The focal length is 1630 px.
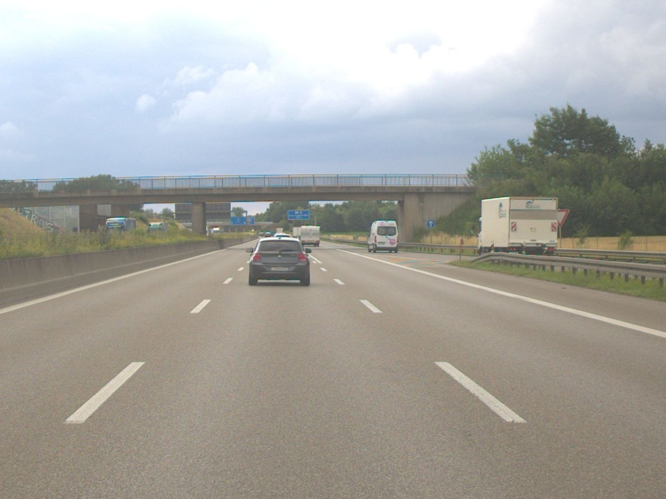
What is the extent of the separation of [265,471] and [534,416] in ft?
12.9

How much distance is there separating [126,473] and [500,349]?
1194 centimetres

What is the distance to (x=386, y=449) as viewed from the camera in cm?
1161

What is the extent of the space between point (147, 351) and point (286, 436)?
9.03 meters

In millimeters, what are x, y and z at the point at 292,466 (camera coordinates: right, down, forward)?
(-267, 1424, 10710)

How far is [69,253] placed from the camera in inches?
1767

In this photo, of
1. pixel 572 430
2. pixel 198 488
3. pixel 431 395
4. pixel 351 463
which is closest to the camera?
pixel 198 488

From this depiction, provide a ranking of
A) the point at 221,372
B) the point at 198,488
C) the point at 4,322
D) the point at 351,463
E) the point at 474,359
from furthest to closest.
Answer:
the point at 4,322 > the point at 474,359 > the point at 221,372 > the point at 351,463 > the point at 198,488

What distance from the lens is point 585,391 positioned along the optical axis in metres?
16.0

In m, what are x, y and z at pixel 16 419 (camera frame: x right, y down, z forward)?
(-2.61, 1.40, 13.35)

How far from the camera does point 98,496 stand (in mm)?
9444

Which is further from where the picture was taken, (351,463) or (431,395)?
(431,395)

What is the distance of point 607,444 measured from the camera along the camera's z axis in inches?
471

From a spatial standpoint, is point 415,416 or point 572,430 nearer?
point 572,430

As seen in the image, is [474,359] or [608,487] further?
[474,359]

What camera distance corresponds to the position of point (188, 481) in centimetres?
1004

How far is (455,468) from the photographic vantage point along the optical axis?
10707 mm

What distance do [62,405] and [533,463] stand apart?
16.7ft

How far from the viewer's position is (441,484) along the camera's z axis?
999 cm

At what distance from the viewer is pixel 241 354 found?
20452 mm

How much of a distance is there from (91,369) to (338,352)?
3.84 m

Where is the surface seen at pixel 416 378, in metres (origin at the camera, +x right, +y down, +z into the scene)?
(0.89, 1.37, 17.32)

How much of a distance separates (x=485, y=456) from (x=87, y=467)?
274cm
